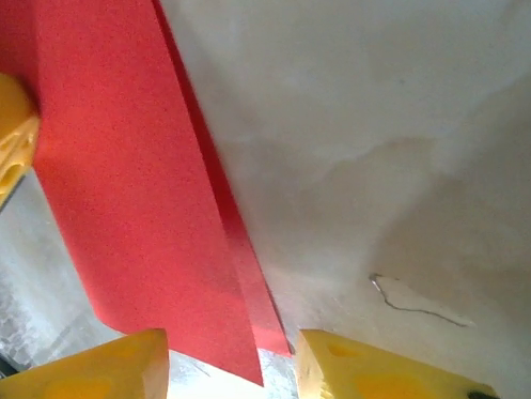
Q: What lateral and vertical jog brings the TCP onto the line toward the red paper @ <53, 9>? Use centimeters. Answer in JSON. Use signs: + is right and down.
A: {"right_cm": -4.1, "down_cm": -6.8}
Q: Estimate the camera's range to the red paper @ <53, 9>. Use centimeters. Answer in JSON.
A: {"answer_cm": 9.6}
